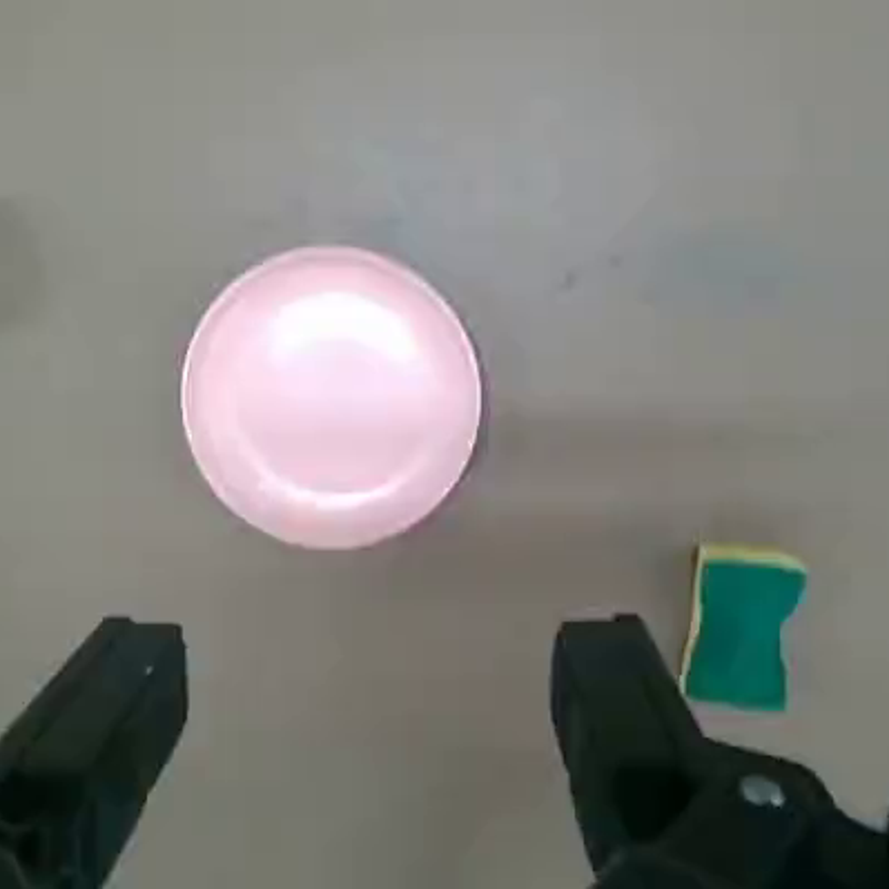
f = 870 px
[request] Planning a pinch grasp on the pink plate: how wide is it?
[reply] 19.9cm
[request] wondering how long the sponge is
[reply] 10.2cm
[request] What width must the gripper clear to close on the sponge?
[reply] 5.6cm
